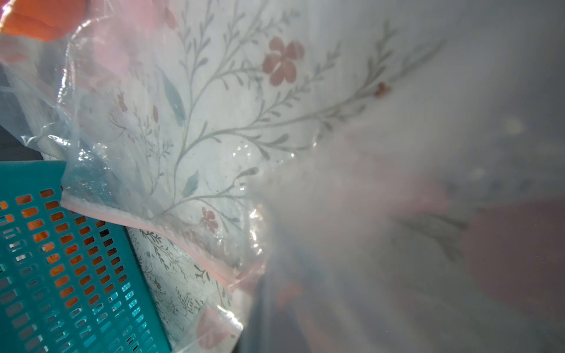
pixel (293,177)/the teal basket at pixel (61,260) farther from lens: The teal basket at pixel (61,260).
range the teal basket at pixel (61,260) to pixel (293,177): 25.0 cm.
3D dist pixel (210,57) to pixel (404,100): 8.0 cm.
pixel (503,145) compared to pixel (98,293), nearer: Pixel (503,145).
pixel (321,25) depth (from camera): 6.0 cm.
